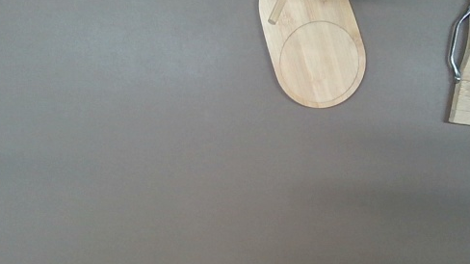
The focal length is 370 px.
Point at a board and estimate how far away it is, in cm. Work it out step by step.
Position in the image: (315, 44)
Edges: (267, 47), (355, 20)
Apparent span = √((355 - 267)² + (47 - 20)²) = 92 px
Real span ≈ 13.5 cm
Distance from the camera = focal length × real span / apparent span = 370 × 13.5 / 92 = 54.3 cm
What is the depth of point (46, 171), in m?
0.60
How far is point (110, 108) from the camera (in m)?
0.58
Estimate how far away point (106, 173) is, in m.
0.60
